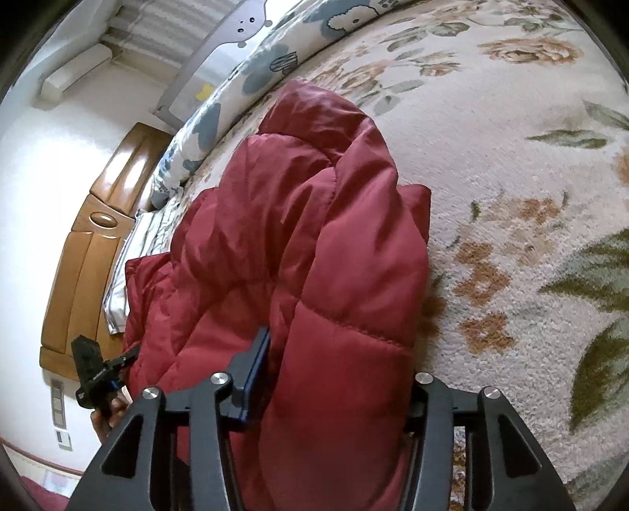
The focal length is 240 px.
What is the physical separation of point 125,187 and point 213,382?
5.477 ft

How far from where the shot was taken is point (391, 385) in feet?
0.24

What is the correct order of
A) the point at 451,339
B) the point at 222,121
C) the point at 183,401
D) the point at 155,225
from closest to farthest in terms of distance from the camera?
the point at 183,401 → the point at 451,339 → the point at 222,121 → the point at 155,225

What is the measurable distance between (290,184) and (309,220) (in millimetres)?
31

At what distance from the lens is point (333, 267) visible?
0.292 feet

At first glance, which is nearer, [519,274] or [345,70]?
[519,274]

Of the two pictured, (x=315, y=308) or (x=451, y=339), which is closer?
(x=315, y=308)

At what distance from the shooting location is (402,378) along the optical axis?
0.07m

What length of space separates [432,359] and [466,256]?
0.228ft

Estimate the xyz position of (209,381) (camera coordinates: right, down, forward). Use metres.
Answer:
(-0.039, 0.040, 0.073)

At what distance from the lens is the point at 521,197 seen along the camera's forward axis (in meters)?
0.12

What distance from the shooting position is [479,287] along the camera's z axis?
4.89 inches

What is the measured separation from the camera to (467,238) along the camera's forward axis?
141 mm

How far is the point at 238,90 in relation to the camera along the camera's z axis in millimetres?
655

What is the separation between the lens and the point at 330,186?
0.11 m

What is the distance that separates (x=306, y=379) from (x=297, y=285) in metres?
0.04

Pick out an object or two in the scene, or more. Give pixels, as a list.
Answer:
- wooden headboard [79, 256]

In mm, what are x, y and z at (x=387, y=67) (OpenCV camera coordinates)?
(112, -336, 285)
